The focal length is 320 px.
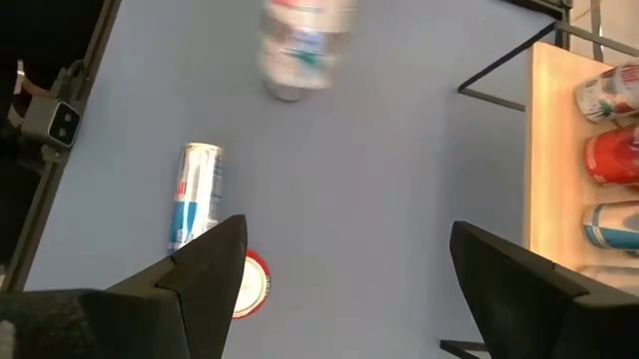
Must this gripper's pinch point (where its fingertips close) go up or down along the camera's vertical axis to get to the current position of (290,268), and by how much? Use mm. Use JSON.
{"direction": "down", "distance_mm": 91}

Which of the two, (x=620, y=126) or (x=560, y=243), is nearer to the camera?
(x=560, y=243)

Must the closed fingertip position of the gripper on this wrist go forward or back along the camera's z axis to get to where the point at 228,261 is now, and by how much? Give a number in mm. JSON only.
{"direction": "back", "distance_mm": 23}

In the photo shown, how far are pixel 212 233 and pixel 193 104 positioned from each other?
37.7 cm

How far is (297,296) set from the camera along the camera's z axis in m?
0.395

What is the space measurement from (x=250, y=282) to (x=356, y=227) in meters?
0.199

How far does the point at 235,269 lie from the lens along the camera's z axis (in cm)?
9.2

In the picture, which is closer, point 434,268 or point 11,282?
point 11,282

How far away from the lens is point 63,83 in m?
0.350

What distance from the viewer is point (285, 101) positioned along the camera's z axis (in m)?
0.457

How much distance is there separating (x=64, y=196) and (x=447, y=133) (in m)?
0.523

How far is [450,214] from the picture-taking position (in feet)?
1.593

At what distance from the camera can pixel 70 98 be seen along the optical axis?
1.196ft

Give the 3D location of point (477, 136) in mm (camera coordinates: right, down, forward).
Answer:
(257, -74, 535)

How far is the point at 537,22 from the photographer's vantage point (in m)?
0.638

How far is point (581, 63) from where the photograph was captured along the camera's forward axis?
1.357 feet

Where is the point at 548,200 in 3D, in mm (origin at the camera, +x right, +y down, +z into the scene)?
(253, 23, 360)

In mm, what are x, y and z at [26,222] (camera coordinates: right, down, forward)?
(-313, 45, 338)

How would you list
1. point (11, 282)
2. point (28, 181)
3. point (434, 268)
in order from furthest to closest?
point (434, 268) → point (28, 181) → point (11, 282)

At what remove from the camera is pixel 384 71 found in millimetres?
514

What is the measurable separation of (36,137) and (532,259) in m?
0.422

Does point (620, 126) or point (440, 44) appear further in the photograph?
point (440, 44)

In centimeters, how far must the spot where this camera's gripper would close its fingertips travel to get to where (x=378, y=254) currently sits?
34.5

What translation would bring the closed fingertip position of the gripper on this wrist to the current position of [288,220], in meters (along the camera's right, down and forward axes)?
(-0.055, 0.033, 0.306)

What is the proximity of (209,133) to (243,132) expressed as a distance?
0.043m

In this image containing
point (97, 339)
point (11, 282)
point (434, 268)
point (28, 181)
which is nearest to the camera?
point (97, 339)

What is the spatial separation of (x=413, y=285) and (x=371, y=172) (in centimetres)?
16.7
